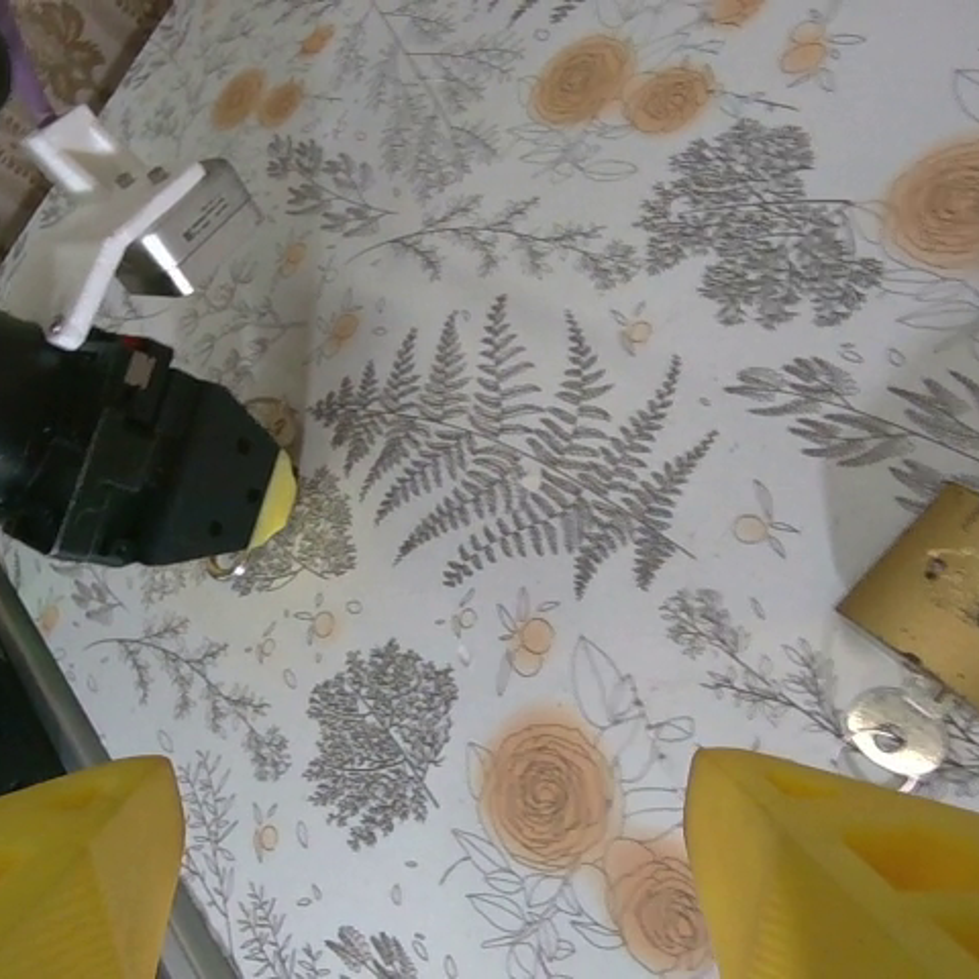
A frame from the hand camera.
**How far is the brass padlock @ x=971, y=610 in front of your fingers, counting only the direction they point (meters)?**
Something like 0.069 meters.

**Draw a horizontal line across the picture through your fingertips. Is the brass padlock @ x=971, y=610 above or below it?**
In the picture, the brass padlock @ x=971, y=610 is above the fingertips.

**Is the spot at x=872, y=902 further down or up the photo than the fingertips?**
The spot at x=872, y=902 is further down in the photo.

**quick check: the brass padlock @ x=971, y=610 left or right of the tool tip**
It's right for the brass padlock @ x=971, y=610.

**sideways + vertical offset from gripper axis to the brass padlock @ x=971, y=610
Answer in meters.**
Move 0.115 meters to the right and 0.022 meters down.

